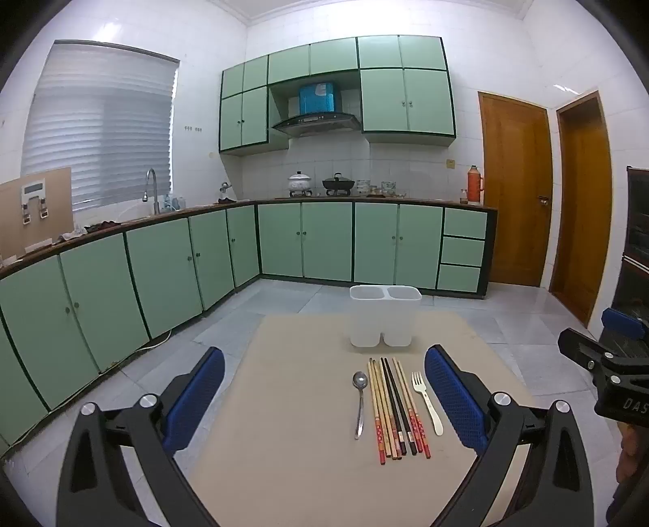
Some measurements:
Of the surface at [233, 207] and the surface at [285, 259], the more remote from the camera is the surface at [285, 259].
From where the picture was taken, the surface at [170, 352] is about 1.25 m away.
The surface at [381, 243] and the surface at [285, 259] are 0.91 m apart.
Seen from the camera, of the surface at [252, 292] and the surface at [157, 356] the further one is the surface at [252, 292].
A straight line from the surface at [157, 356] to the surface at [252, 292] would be 1.08 m long.
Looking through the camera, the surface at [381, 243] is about 1.99 m away.
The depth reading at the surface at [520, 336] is 1.28 m.
